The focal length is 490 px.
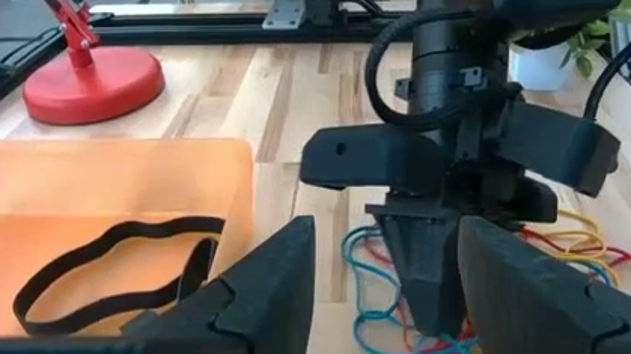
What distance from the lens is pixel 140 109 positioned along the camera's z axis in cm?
53.6

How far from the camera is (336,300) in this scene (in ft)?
1.05

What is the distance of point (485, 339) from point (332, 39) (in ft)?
1.99

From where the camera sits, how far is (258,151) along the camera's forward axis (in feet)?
1.51

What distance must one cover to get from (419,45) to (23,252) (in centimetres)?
31.4

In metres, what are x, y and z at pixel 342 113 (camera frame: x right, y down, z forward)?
(0.029, -0.066, 0.506)

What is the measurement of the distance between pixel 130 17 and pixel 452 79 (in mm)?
620

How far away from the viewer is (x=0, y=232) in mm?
385

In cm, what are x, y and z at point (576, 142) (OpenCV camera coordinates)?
(12.0, -1.6, 21.5)

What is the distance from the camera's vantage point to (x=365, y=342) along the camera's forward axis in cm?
29.3

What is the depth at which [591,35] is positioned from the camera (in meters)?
0.45

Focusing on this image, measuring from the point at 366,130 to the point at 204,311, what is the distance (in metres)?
0.15

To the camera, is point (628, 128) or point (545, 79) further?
point (545, 79)

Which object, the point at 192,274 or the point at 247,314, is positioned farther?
the point at 192,274

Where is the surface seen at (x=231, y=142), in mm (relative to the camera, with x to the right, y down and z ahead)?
(-60, -25, 356)

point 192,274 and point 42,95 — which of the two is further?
point 42,95

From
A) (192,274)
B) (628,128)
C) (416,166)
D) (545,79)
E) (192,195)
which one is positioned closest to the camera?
(416,166)

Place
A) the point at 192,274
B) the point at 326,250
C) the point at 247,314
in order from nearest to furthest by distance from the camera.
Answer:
the point at 247,314
the point at 192,274
the point at 326,250

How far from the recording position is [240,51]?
64.8 cm

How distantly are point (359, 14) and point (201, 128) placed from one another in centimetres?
31.1

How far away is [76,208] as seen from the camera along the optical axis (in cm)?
39.4

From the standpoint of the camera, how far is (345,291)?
32.4 centimetres

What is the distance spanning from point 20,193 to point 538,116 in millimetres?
374
